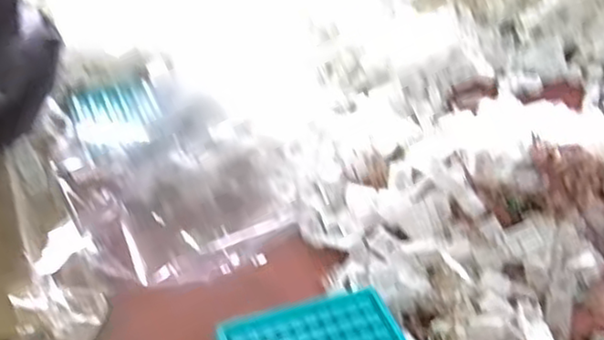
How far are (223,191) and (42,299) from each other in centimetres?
20.9

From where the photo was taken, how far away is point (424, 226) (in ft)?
1.98

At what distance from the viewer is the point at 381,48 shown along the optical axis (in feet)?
2.79

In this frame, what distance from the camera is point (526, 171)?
24.34 inches

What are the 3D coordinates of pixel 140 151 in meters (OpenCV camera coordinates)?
(-0.159, -0.016, 0.712)

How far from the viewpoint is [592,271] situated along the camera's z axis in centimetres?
57.3

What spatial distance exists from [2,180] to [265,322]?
28.0 cm

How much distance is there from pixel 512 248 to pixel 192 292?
0.27 metres

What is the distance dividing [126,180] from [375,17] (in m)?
0.38

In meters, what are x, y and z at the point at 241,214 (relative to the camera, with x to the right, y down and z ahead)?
(-0.057, 0.044, 0.667)

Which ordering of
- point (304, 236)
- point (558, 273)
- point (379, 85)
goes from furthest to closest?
point (379, 85) > point (304, 236) > point (558, 273)

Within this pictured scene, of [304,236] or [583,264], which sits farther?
[304,236]

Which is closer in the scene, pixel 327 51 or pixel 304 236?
pixel 304 236

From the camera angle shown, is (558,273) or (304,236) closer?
(558,273)

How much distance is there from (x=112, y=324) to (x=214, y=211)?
5.96 inches

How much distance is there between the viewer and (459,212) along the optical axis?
608 millimetres

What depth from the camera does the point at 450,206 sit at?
2.003ft

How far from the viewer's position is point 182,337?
55.9 cm

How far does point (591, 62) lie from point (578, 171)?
1.078ft

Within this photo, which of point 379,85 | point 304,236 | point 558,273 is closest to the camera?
point 558,273

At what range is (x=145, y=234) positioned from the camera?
66.3 centimetres

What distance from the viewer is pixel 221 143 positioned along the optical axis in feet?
2.40

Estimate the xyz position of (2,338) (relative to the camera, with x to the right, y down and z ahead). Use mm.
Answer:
(-219, 124, 511)
